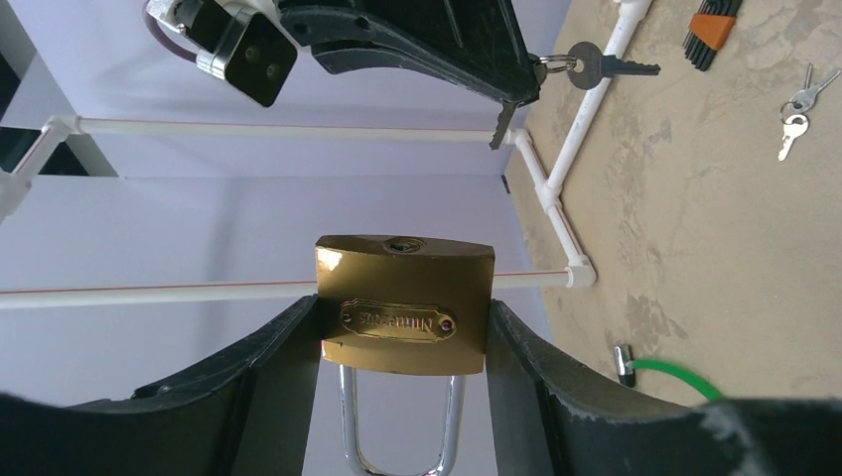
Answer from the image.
how wide the brass padlock is? Report lengths in centimetres. Number only. 5.4
In this image, which is closer: the brass padlock or the silver key at (796, 124)? brass padlock
